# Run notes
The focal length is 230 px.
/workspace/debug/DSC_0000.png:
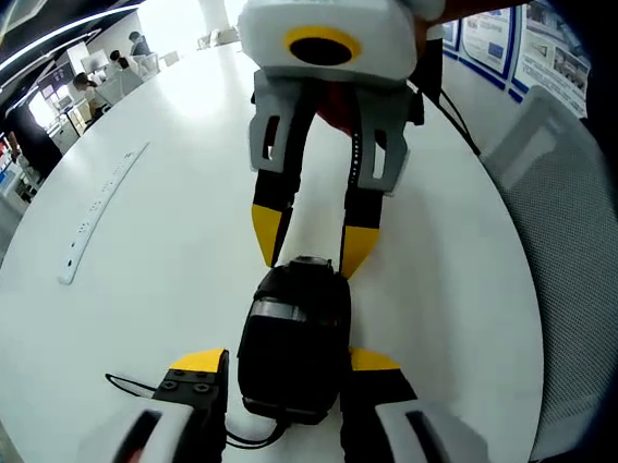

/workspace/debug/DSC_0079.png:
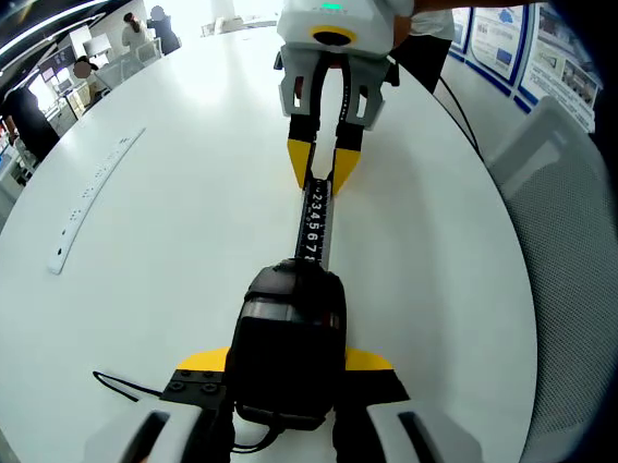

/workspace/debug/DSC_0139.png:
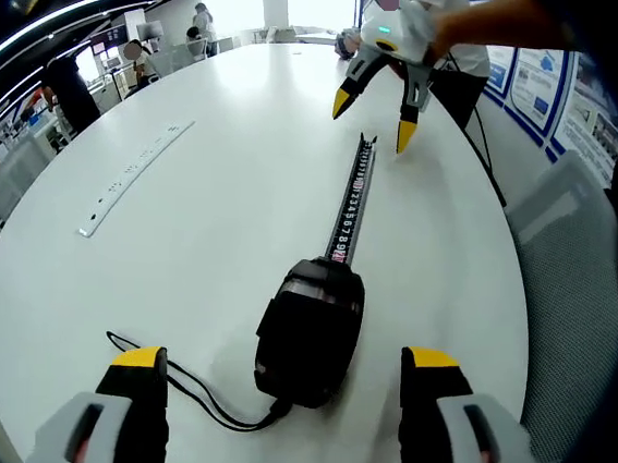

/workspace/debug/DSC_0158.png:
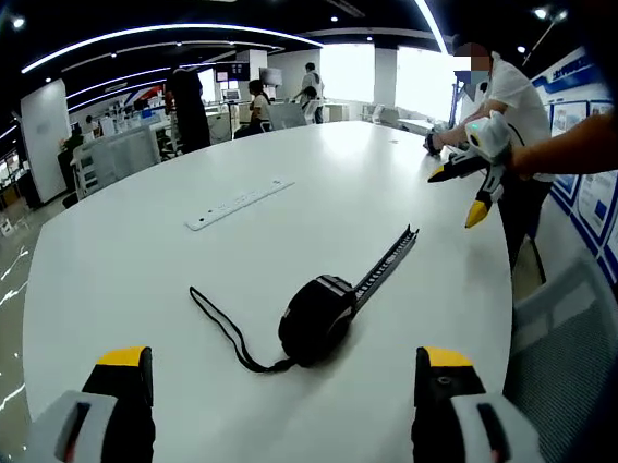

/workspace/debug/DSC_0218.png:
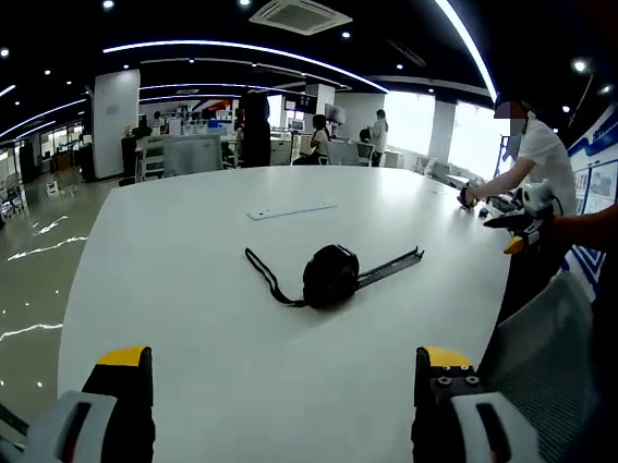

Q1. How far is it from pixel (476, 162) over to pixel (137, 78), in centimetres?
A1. 763.2 centimeters

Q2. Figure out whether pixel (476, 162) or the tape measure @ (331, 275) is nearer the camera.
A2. The tape measure @ (331, 275)

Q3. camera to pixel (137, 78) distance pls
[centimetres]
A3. 320.0 centimeters

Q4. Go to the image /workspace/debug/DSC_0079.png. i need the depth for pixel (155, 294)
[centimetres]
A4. 15.8 centimeters

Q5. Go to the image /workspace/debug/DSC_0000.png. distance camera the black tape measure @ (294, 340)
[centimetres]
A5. 7.5 centimeters

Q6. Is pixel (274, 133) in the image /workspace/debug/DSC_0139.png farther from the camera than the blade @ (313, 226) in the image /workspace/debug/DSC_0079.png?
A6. Yes

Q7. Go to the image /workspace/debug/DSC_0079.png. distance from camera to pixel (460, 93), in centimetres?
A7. 123.2 centimeters

